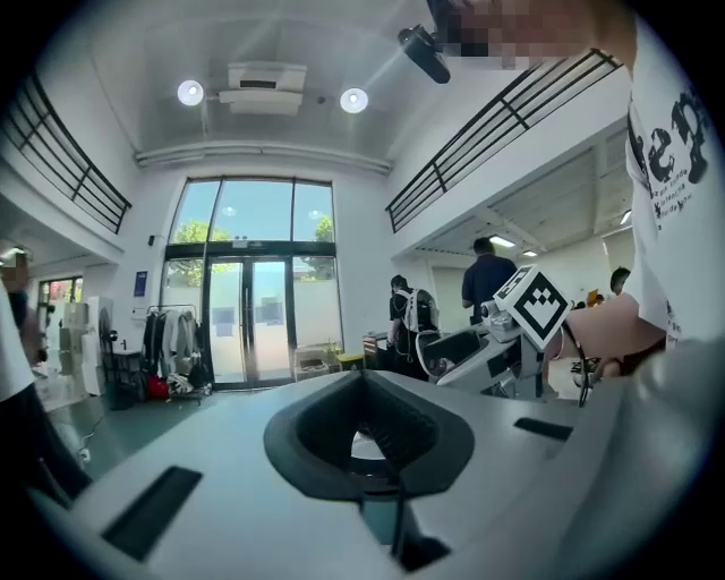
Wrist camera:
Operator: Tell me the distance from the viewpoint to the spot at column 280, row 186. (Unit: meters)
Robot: I'd say 3.775 meters.
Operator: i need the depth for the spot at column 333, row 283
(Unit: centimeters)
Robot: Maybe 383.3 centimeters.
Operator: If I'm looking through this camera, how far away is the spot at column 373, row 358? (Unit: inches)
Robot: Maybe 105.4 inches.
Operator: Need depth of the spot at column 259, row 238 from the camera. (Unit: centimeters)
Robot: 335.1 centimeters, roughly.
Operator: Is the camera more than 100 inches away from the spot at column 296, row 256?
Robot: Yes.
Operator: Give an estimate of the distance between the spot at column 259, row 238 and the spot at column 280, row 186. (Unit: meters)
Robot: Straight line: 1.588 meters.
